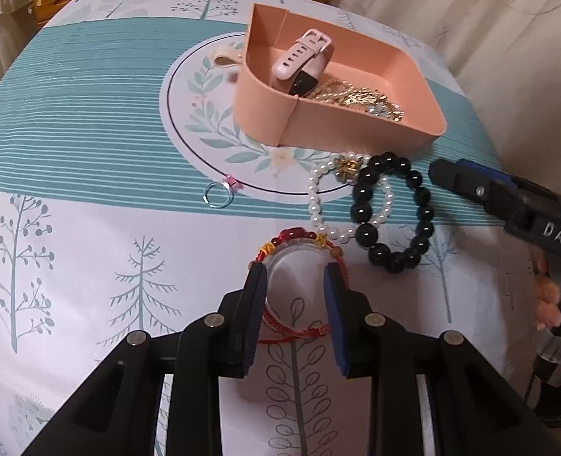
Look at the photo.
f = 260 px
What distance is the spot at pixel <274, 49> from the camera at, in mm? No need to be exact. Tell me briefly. It's 237 mm away.
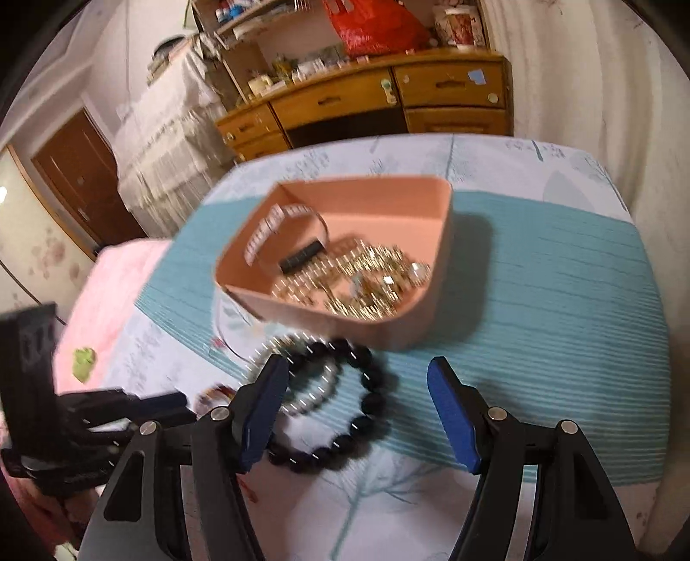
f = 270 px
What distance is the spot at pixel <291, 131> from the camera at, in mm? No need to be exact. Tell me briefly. It's 1081 mm away.
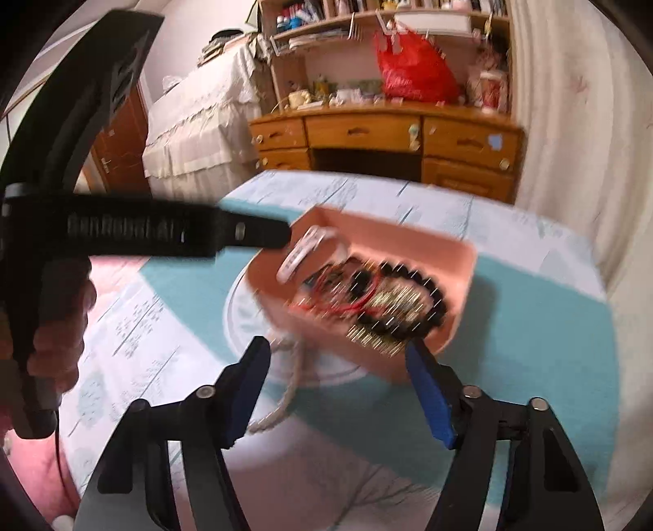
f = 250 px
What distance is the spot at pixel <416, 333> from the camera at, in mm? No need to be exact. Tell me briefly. It's 183 mm away.
